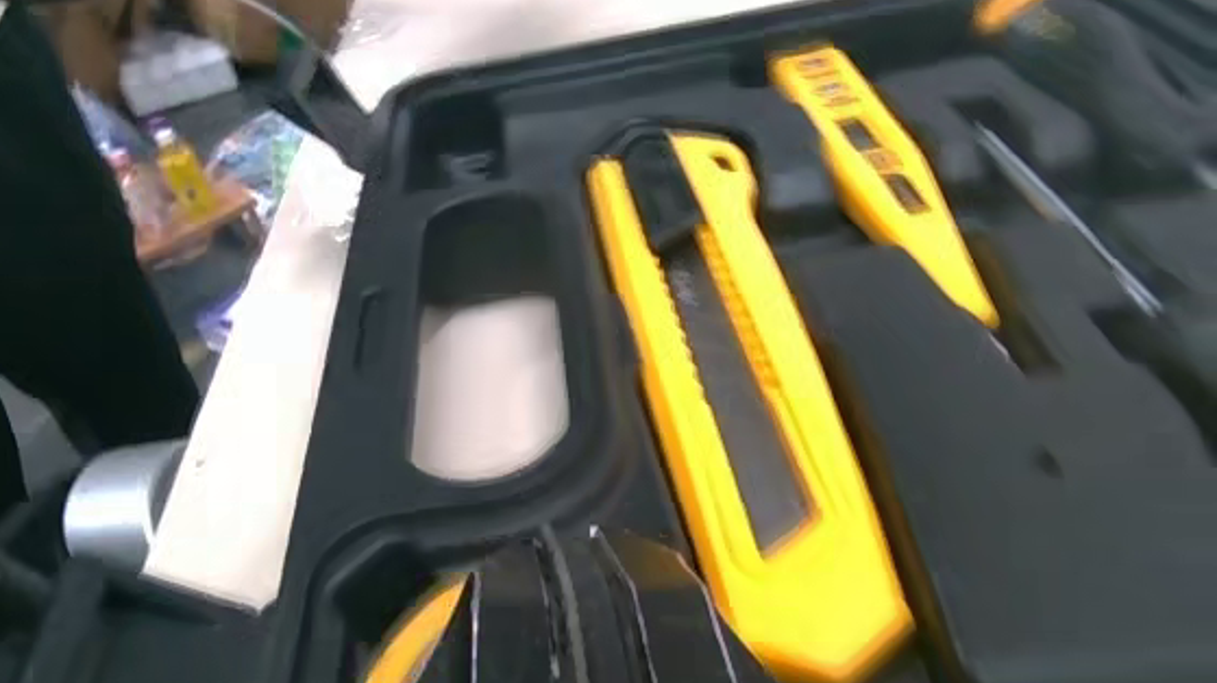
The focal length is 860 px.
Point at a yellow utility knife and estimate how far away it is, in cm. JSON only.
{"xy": [773, 499], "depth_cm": 12.4}
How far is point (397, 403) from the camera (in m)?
0.149
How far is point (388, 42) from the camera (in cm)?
33.3
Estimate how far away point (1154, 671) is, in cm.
9.6
